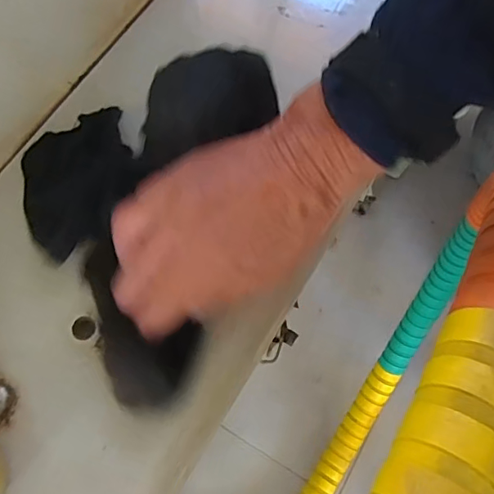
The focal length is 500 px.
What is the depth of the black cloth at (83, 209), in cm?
30.6
